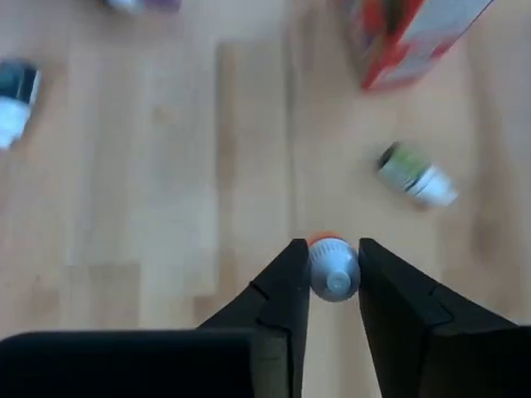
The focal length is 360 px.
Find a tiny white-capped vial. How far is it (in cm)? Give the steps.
Pixel: (416, 177)
Edge pixels: (381, 154), (455, 199)
Apparent size = √((455 - 381)² + (199 - 154)²) = 87 px
Physical size ≈ 5.1 cm
Depth = focal length · physical size / apparent size = 360 · 5.1 / 87 = 21.1 cm
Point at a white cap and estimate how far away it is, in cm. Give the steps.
Pixel: (11, 111)
Edge pixels: (8, 148), (11, 99)
Apparent size = √((11 - 8)² + (148 - 99)²) = 49 px
Physical size ≈ 2.7 cm
Depth = focal length · physical size / apparent size = 360 · 2.7 / 49 = 19.8 cm
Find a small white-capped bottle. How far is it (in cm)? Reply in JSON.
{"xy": [335, 275], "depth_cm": 9.5}
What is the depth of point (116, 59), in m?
0.22
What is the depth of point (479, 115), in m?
0.23
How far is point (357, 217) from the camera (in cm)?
21.9
